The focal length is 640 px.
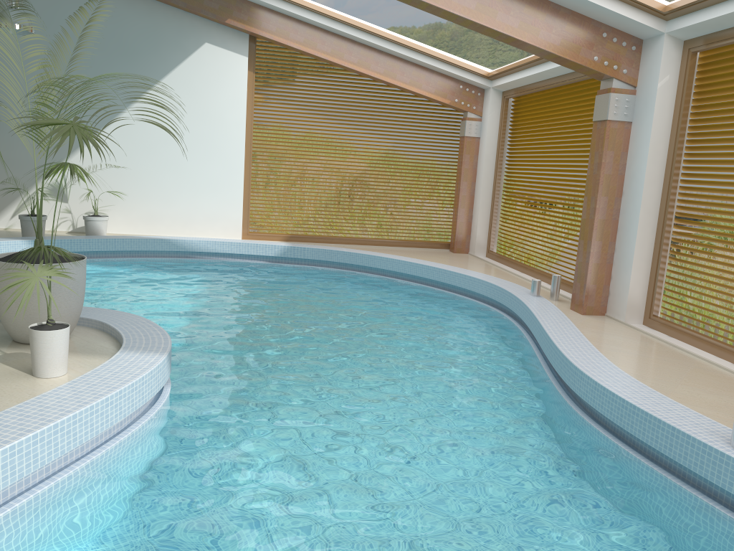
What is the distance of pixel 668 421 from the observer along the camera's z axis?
3950 mm

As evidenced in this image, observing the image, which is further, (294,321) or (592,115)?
(592,115)

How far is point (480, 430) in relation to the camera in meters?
4.46

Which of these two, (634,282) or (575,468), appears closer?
(575,468)

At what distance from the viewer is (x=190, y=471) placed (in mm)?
3605

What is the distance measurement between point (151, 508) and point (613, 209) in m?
5.85

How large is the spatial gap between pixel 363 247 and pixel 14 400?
8.70 metres

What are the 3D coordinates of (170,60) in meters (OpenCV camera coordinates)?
(-3.42, -3.73, 11.04)

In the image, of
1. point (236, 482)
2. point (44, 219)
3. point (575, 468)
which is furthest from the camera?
point (44, 219)

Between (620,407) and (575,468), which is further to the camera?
(620,407)

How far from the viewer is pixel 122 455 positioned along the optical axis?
12.3 feet

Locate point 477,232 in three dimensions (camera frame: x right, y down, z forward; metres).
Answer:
(2.06, -0.81, 11.83)

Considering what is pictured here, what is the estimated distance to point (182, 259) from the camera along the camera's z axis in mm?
10846

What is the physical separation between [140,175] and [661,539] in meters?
10.2

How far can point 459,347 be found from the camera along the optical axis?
21.5 ft

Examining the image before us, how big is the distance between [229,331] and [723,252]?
11.3 m

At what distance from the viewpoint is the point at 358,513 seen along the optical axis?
3288 mm

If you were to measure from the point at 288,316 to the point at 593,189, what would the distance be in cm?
376

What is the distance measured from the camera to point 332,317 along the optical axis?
7.47 m

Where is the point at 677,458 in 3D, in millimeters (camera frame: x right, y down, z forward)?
(1885, 1111, 3856)

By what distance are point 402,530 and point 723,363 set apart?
13.0ft

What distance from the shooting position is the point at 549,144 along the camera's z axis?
1014 cm

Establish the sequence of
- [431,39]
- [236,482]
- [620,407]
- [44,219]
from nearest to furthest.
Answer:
[236,482]
[620,407]
[44,219]
[431,39]
